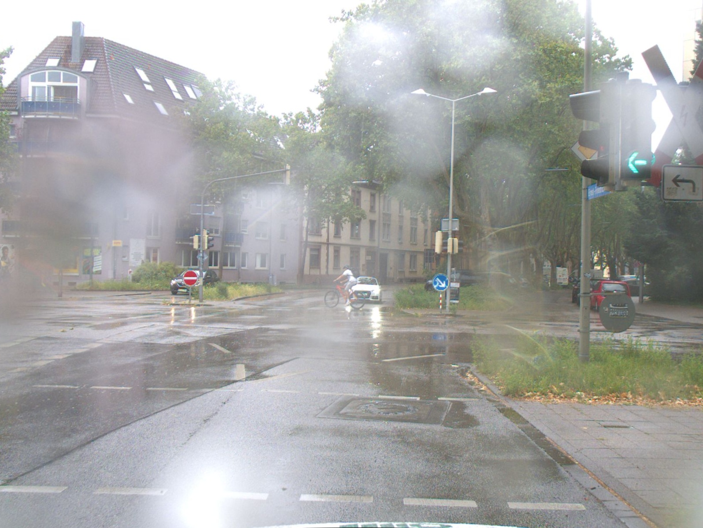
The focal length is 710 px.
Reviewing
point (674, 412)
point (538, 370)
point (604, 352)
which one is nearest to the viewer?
point (674, 412)

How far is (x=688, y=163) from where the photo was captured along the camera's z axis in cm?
648

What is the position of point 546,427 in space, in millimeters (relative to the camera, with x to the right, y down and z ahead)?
(1928, 1543, 7005)

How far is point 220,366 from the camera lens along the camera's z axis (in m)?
29.3

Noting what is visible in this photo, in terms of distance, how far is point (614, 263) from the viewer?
665 cm

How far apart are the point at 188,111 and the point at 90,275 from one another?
535 inches

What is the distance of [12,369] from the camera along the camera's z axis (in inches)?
398

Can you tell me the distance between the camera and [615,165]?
6.58 metres

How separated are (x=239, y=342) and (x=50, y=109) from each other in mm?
30921

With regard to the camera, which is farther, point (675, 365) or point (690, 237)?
point (690, 237)

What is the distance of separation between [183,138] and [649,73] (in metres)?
54.9

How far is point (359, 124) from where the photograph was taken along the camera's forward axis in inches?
1328

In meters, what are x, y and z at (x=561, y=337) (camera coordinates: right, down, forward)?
(3.34, 1.11, 11.23)

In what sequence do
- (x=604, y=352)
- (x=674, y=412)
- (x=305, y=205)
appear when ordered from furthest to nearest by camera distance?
(x=305, y=205) → (x=604, y=352) → (x=674, y=412)

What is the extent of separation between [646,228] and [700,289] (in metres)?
40.2

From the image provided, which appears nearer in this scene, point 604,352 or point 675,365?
point 675,365

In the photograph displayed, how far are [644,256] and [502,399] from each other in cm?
265

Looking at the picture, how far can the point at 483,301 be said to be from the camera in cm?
3257

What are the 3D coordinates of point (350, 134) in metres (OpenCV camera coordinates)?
(-0.05, -6.35, 36.47)

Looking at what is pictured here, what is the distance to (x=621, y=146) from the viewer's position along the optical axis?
6618mm

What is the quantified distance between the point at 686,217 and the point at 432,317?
2015 cm

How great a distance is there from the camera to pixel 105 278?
172ft

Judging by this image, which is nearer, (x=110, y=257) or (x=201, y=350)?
(x=201, y=350)
